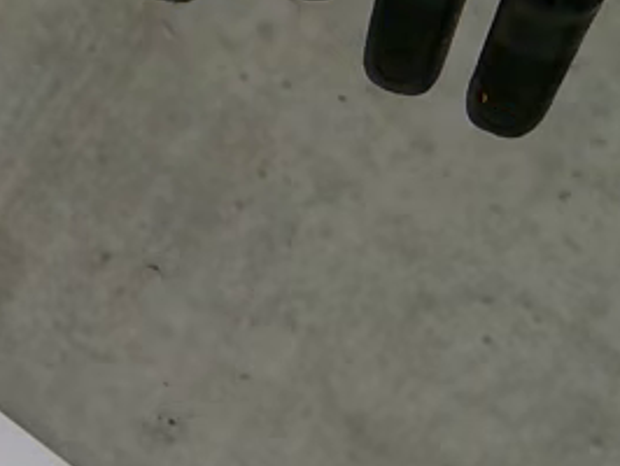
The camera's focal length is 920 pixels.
Operator: What's the z-distance of pixel [287, 408] from the camera (inches)? Number only.
Robot: 26.5
Operator: What's the z-distance of pixel [110, 378] from the camera (inches)? Number only.
Robot: 27.0
Operator: What's the z-distance of pixel [187, 292] from the camera (inches)? Number only.
Robot: 26.7
Operator: What's the z-distance of pixel [231, 85] from the camera (inches)? Number only.
Robot: 26.3
Operator: What's the z-distance of pixel [448, 175] from the camera (inches)? Number only.
Robot: 25.8
Operator: What's the z-distance of pixel [47, 122] from the camera (inches)? Number only.
Robot: 26.9
Operator: Find the distance between pixel [287, 408] and pixel [448, 175]. Report lengths in inches. Number only.
Robot: 7.8
Operator: depth of pixel [152, 257]
Report lengths in inches. Number only.
Robot: 26.7
